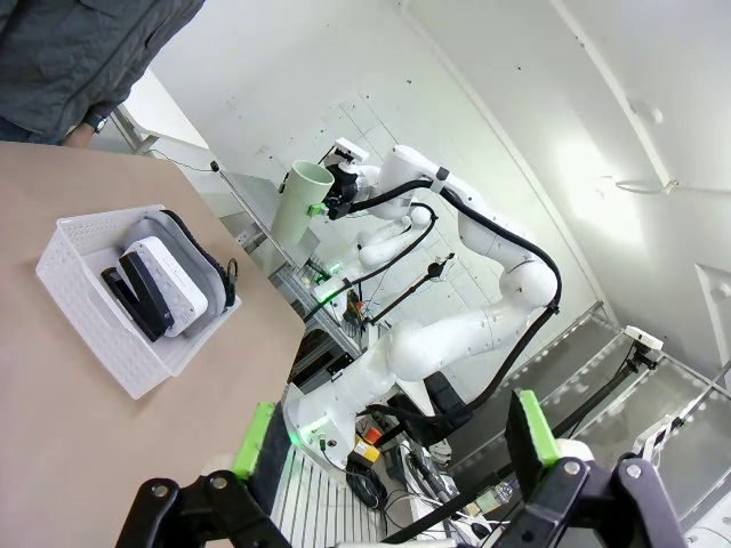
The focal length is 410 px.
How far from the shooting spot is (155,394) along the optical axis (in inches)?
17.07

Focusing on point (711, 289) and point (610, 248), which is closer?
point (711, 289)

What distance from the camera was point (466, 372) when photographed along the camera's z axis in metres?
3.747

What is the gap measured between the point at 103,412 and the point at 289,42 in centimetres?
388.8

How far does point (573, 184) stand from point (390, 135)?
5.484ft

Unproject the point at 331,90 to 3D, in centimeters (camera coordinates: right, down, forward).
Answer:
(-38.9, -188.3, 347.2)

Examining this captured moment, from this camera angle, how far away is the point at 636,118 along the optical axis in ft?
6.194

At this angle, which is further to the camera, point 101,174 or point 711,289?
point 711,289

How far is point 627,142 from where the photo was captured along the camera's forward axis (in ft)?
6.880

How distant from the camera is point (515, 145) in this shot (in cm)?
340.9

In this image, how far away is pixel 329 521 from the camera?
792mm

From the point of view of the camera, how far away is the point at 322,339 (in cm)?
237.8

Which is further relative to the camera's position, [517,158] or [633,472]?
[517,158]

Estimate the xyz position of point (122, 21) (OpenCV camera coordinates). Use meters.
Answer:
(-0.373, -0.406, 0.431)

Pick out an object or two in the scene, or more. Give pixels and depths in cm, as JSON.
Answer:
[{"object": "stapler", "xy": [129, 291], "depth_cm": 47.6}, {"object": "basket", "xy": [80, 301], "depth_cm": 36.0}, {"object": "pouch", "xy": [211, 268], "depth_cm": 56.2}, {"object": "box", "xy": [173, 277], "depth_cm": 50.4}, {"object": "cup", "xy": [299, 202], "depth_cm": 74.4}]

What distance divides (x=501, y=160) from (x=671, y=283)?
1833 millimetres

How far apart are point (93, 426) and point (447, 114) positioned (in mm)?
3738

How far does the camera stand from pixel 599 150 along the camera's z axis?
2.416m
